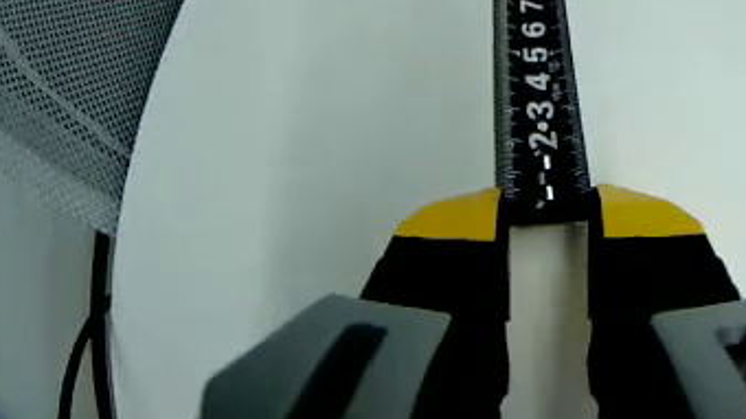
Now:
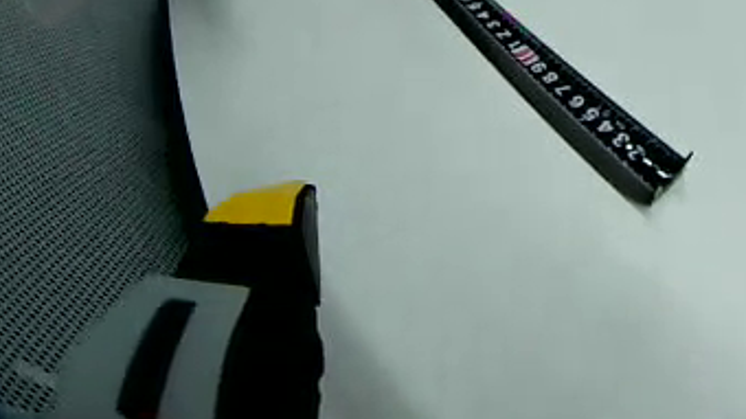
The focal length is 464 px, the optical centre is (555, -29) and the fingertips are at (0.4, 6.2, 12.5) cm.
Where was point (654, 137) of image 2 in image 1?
[578, 136]
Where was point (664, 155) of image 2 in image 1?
[568, 167]
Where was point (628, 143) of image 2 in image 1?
[545, 121]
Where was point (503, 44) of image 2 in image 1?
out of view
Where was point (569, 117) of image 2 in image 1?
[504, 42]
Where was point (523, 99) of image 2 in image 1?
out of view
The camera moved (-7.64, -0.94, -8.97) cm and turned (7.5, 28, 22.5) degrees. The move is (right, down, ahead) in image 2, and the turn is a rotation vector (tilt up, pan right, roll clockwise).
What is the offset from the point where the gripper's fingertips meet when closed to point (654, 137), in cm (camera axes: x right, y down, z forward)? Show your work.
Same point in image 1: (578, 136)
Lens distortion: small
With the camera's turn undone = (578, 136) rotated by (-7.5, -28, -22.5) degrees = (425, 244)
Shift in x = 425 − 654 = -229 px
Pixels from centre = 425 − 555 = -130 px
Depth = (focal length × move right − pixels from centre × move ahead) ÷ shift = (464 × (-7.64) − (-130) × (-8.97)) ÷ (-229) = (-3544.96 − 1166.1) ÷ (-229) = -4711.06 ÷ (-229) = 20.6 cm
Right of the camera ≈ 4.7 cm
Down from the camera ≈ 7.8 cm
Offset = (right, down, depth) − fingertips = (4.7, 7.8, 20.6) − (0.4, 6.2, 12.5) = (4.3, 1.6, 8.1) cm
Between the fingers? no
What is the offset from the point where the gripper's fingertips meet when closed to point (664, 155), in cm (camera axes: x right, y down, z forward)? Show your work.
Same point in image 1: (568, 167)
Lens distortion: significant, but it mostly cancels in the depth
With the camera's turn undone = (568, 167) rotated by (-7.5, -28, -22.5) degrees = (428, 285)
Shift in x = 428 − 664 = -236 px
Pixels from centre = 428 − 555 = -127 px
Depth = (focal length × move right − pixels from centre × move ahead) ÷ shift = (464 × (-7.64) − (-127) × (-8.97)) ÷ (-236) = (-3544.96 − 1139.19) ÷ (-236) = -4684.15 ÷ (-236) = 19.8 cm
Right of the camera ≈ 5.0 cm
Down from the camera ≈ 8.5 cm
Offset = (right, down, depth) − fingertips = (5.0, 8.5, 19.8) − (0.4, 6.2, 12.5) = (4.6, 2.3, 7.3) cm
Between the fingers? no
